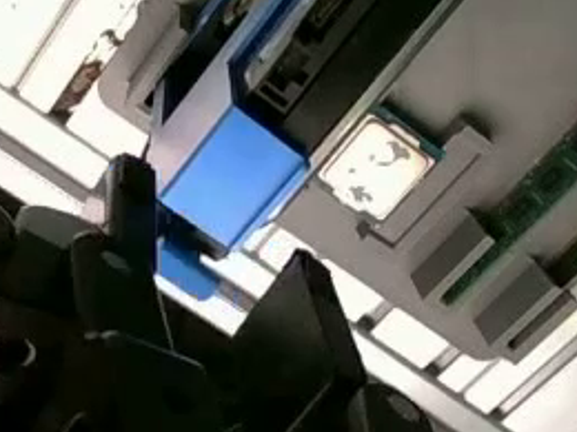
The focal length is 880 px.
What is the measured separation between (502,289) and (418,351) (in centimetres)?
4.7

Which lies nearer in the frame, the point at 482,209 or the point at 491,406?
the point at 482,209

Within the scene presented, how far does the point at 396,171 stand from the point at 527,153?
0.053 meters

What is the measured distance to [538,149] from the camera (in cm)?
36.2

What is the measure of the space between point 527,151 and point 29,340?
286mm

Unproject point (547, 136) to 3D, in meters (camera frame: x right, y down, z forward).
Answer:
(0.096, -0.029, 0.360)

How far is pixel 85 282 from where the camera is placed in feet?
0.352

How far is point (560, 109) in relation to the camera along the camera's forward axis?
14.05 inches

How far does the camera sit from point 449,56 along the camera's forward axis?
0.342 meters

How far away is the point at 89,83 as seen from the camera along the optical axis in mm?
343

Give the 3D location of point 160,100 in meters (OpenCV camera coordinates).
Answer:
(-0.039, -0.034, 0.266)

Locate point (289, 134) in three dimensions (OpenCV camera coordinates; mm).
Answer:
(0, -17, 192)

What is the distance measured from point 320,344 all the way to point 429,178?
0.738 feet

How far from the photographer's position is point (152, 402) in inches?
3.45

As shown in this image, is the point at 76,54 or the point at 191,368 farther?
the point at 76,54

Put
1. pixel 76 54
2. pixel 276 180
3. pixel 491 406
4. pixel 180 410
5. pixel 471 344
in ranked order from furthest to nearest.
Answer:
pixel 491 406 > pixel 471 344 > pixel 76 54 > pixel 276 180 > pixel 180 410

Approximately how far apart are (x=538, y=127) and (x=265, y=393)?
0.249m

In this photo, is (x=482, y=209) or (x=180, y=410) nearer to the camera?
(x=180, y=410)

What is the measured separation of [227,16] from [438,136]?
4.49 inches

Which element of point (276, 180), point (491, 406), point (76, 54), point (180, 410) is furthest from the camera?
point (491, 406)

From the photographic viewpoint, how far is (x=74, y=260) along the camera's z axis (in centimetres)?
11.2

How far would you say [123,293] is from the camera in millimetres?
110

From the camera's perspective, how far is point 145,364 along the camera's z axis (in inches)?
3.66
